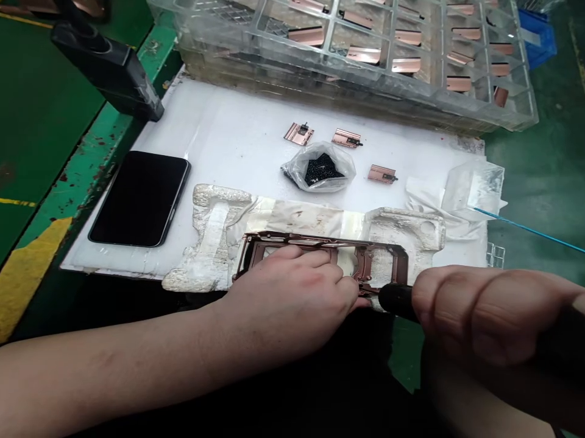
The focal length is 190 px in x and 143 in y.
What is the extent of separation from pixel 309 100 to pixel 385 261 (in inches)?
15.18

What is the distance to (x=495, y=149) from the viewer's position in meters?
1.437

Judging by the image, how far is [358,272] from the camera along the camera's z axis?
9.31 inches

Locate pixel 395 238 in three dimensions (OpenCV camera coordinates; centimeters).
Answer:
(14.1, 3.5, 24.9)

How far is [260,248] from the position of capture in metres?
0.254

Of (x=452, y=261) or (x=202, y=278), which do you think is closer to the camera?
(x=202, y=278)

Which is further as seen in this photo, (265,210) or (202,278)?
(265,210)

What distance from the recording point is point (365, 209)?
0.299 metres

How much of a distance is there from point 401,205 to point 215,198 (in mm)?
284

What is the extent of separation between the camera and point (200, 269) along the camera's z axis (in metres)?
0.245

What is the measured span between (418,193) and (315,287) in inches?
11.43

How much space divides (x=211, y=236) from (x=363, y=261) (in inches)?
7.89

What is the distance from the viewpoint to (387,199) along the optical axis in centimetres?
30.8

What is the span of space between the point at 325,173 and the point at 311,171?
2.3 cm

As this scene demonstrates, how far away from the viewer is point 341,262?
0.857 feet

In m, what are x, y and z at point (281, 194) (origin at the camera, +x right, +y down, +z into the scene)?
(-0.015, -0.049, 0.294)

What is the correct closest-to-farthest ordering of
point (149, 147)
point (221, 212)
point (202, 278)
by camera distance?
1. point (202, 278)
2. point (221, 212)
3. point (149, 147)

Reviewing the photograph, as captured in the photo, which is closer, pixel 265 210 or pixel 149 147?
pixel 265 210

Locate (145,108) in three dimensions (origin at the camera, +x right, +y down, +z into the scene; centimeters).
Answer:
(-19.1, -19.2, 27.4)

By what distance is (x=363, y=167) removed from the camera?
1.038ft

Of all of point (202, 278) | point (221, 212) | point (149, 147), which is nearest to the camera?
point (202, 278)

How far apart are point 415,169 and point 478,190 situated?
0.400 feet

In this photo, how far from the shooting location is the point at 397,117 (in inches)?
13.41
